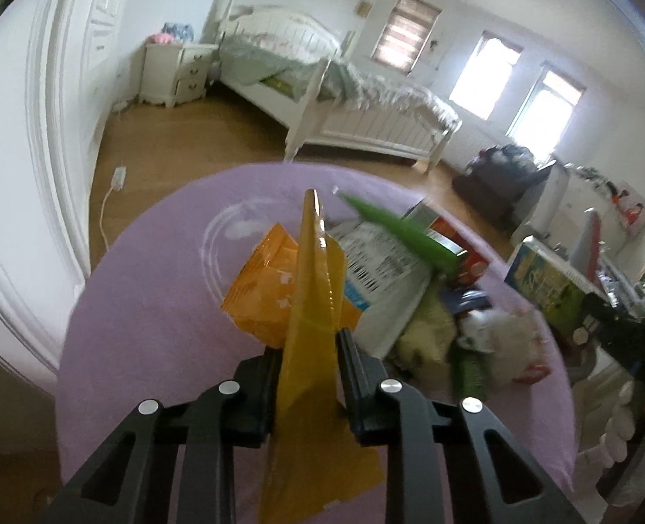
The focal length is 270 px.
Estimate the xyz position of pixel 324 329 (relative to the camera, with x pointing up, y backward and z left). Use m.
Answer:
(-0.025, -0.096, -0.001)

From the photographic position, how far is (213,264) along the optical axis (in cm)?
18.5

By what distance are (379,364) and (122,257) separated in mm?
180

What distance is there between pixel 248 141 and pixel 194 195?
5.565 ft

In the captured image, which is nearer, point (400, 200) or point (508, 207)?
point (400, 200)

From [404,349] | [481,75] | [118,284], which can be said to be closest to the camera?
[118,284]

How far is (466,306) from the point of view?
20.3 centimetres

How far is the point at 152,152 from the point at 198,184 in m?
1.473

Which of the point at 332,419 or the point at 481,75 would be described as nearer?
the point at 332,419

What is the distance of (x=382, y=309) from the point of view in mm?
191

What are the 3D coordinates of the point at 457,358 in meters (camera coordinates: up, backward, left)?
(-0.079, -0.193, -0.113)

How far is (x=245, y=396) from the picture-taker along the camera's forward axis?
0.075 metres

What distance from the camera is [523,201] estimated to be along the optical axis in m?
2.389

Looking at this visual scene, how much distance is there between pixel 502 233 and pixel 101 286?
10.463 ft

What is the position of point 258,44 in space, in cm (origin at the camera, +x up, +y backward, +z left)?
(232.8, -210.3, 64.4)

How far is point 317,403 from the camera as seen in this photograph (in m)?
0.083

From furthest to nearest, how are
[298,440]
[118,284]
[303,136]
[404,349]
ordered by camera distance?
[303,136], [404,349], [118,284], [298,440]

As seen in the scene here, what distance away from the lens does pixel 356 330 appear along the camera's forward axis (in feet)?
0.587

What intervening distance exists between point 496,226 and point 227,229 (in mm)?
2986

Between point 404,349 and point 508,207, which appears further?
point 508,207

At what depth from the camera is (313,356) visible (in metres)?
0.090

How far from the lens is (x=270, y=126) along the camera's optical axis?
78.35 inches

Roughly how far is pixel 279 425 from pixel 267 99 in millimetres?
2045
